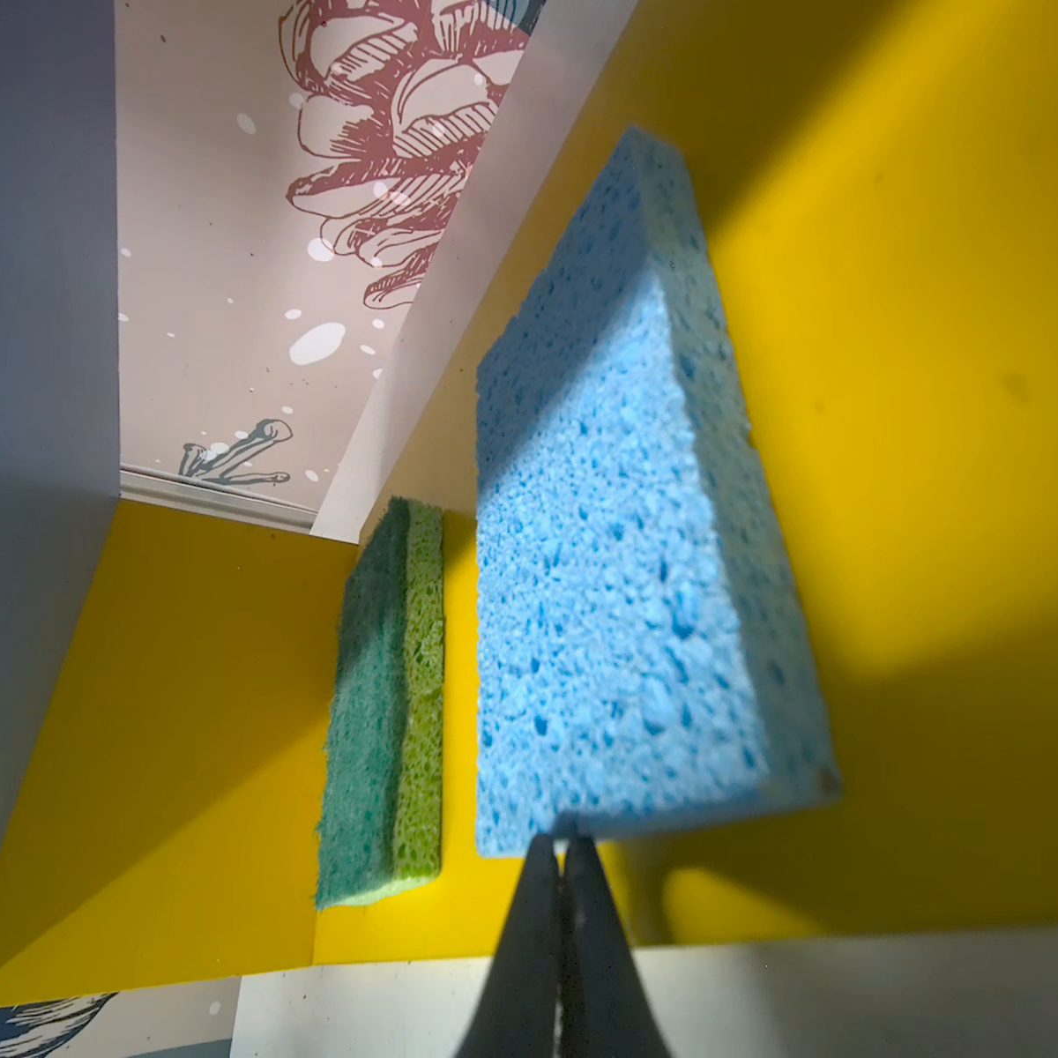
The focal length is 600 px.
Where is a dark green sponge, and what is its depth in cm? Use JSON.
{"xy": [383, 697], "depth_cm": 17.6}
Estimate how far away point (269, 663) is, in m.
0.307
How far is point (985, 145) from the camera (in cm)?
7.0
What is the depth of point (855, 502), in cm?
7.6
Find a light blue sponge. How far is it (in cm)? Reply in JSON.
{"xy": [631, 567], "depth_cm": 9.2}
